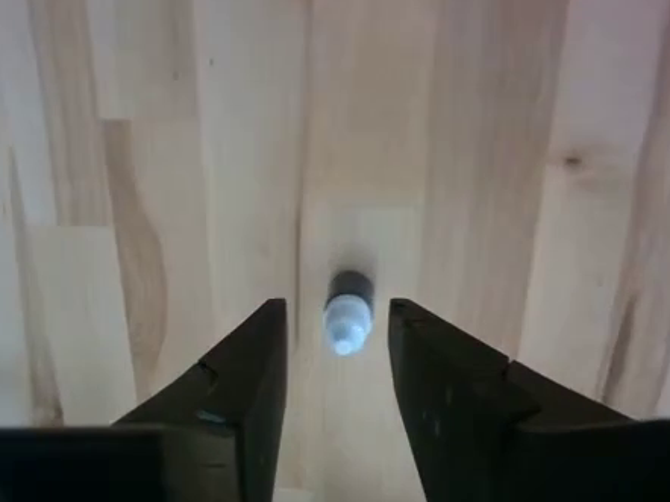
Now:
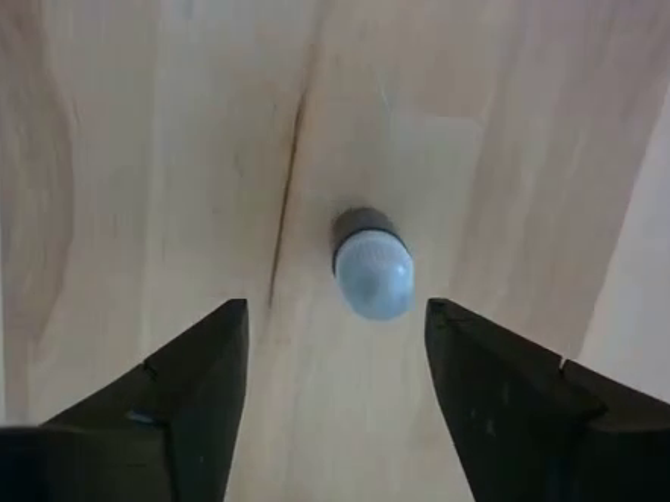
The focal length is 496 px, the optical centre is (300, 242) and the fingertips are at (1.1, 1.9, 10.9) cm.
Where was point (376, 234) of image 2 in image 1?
[347, 298]
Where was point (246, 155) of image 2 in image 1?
[267, 243]
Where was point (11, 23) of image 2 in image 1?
[117, 181]
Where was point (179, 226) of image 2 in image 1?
[233, 296]
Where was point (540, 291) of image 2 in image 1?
[479, 319]
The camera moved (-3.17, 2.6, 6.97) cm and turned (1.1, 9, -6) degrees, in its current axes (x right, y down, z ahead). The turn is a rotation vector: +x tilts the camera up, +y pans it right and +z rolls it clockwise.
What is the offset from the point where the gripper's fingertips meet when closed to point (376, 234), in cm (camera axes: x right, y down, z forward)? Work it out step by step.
Same point in image 1: (347, 298)
Lens distortion: small
Without the rotation = (347, 298) rotated by (-1.1, -9, 6) degrees = (262, 308)
Shift in x = 262 - 376 = -114 px
Pixels from centre = 262 - 300 = -38 px
Depth = (focal length * move right - pixels from centre * move ahead) / shift = (496 * (-3.17) - (-38) * 6.97) / (-114) = (-1572.32 - (-264.86)) / (-114) = -1307.46 / (-114) = 11.5 cm
Right of the camera = (x - centre x) * depth / focal length = (376 - 300) * 11.5 / 496 = 1.8 cm
Down from the camera = (y - centre y) * depth / focal length = (234 - 242) * 11.5 / 496 = -0.2 cm
Offset = (right, down, depth) - fingertips = (1.8, -0.2, 11.5) - (1.1, 1.9, 10.9) = (0.7, -2.1, 0.6) cm
Between the fingers? maybe
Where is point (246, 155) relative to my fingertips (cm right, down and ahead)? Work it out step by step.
Same point in image 1: (267, 243)
Lens distortion: small
Without the rotation = (267, 243) rotated by (-1.1, -9, 6) degrees = (187, 245)
Shift in y = 245 - 155 = 90 px
Pixels from centre = 245 - 242 = 3 px
Depth = (focal length * move down - pixels from centre * move ahead) / shift = (496 * 2.6 - 3 * 6.97) / 90 = (1289.6 - 20.91) / 90 = 1268.69 / 90 = 14.1 cm
Right of the camera = (x - centre x) * depth / focal length = (246 - 300) * 14.1 / 496 = -1.5 cm
Down from the camera = (y - centre y) * depth / focal length = (155 - 242) * 14.1 / 496 = -2.5 cm
Offset = (right, down, depth) - fingertips = (-1.5, -2.5, 14.1) - (1.1, 1.9, 10.9) = (-2.6, -4.4, 3.2) cm
Between the fingers? no
